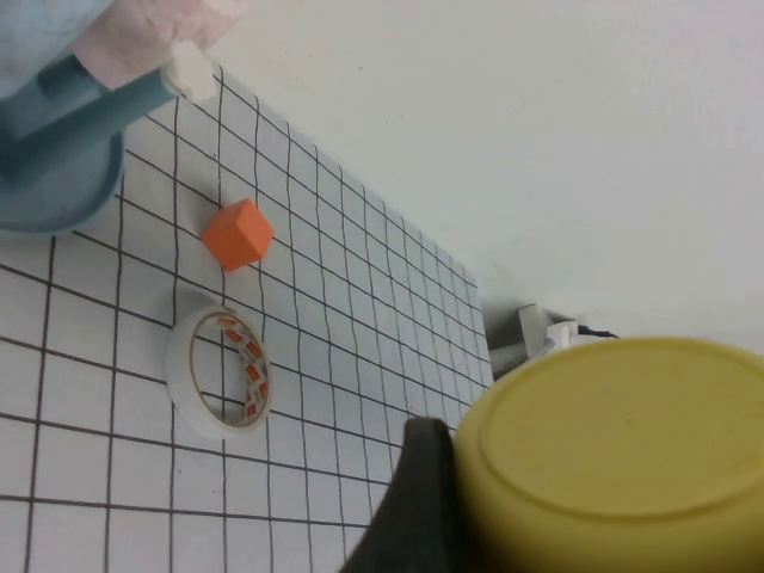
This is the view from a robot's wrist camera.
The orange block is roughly 1.9 inches across.
